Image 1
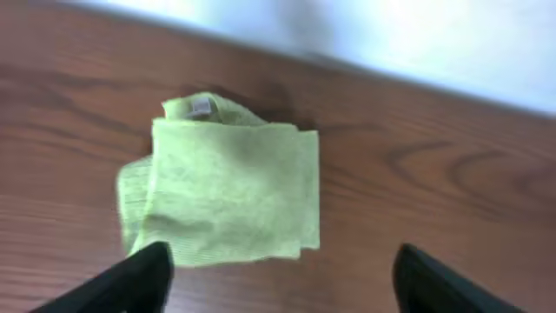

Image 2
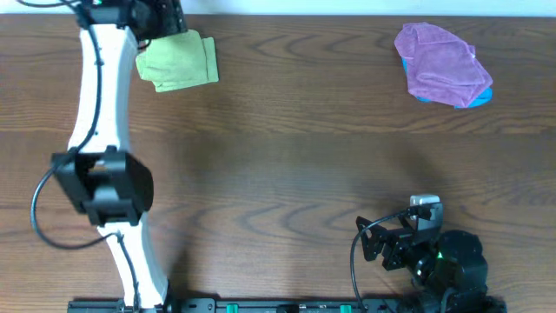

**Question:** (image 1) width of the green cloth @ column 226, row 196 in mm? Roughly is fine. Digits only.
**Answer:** 201

